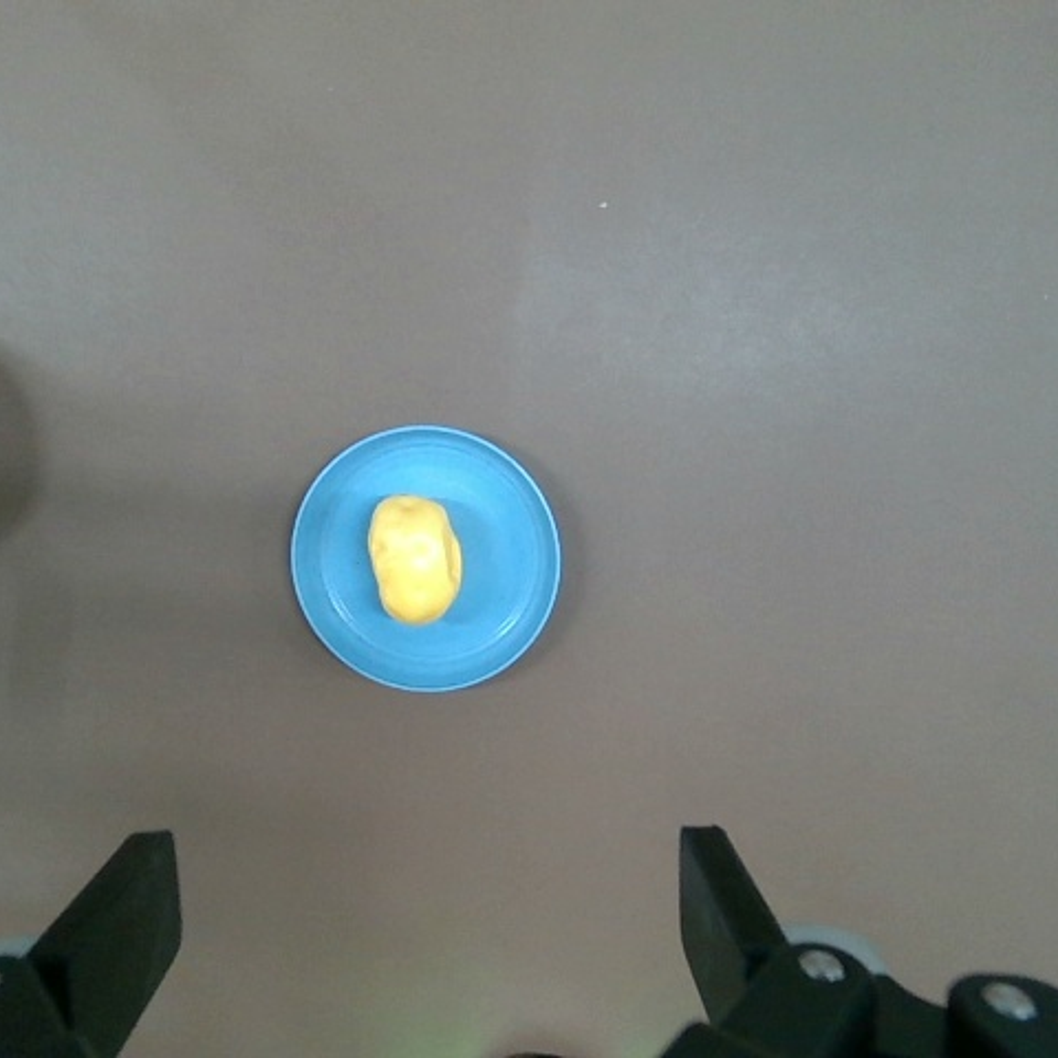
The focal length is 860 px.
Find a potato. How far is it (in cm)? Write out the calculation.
Location: (413, 558)
Edges: (401, 495), (432, 619)
Apparent span = sqrt((432 - 401)^2 + (619 - 495)^2) = 128 px
Real span ≈ 9.1 cm
Distance = focal length * real span / apparent span = 860 * 9.1 / 128 = 61.1 cm
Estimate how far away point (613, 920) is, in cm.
68.1
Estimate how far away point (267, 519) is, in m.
0.653
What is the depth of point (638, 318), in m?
0.612
